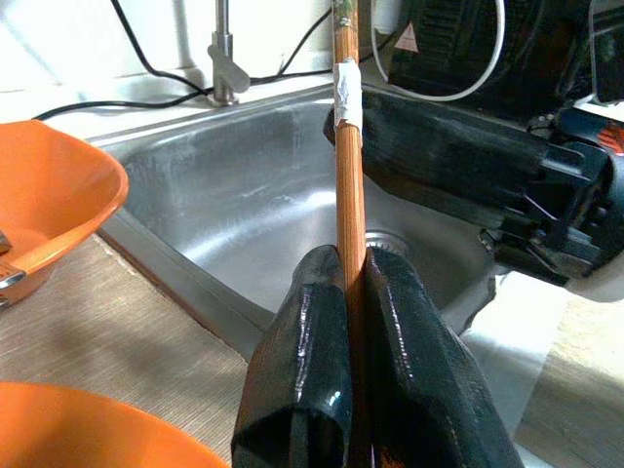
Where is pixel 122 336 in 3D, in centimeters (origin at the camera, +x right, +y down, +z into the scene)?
(-10.4, 5.4, 21.1)

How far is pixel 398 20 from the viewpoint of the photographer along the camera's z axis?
63.4 centimetres

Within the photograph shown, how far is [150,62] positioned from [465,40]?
0.443 m

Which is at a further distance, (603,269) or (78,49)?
(78,49)

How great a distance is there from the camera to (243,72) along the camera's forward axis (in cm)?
48.4

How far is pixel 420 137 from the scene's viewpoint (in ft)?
0.397

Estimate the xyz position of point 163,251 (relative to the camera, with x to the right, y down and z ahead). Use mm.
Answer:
(-107, 10, 275)

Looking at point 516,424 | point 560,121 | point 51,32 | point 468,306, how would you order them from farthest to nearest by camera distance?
1. point 51,32
2. point 468,306
3. point 516,424
4. point 560,121

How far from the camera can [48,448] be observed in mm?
153

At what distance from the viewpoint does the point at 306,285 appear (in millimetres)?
76

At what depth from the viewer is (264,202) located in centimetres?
60.4

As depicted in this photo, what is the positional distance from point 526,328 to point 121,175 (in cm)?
26.3

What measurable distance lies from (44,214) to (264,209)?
13.92 inches

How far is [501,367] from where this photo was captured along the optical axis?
0.211 m

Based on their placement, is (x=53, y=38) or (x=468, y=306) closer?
(x=468, y=306)

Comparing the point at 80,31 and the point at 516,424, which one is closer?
the point at 516,424

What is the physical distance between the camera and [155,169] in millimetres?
430

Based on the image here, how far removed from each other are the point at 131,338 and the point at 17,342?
2.19 inches

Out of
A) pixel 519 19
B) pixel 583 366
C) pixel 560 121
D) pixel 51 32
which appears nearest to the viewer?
pixel 560 121

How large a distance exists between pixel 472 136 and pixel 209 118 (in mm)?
423

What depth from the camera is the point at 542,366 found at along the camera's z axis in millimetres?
214

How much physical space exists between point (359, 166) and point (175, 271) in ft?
0.619

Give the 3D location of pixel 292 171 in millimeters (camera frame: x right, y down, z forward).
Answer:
(-39, -103, 624)
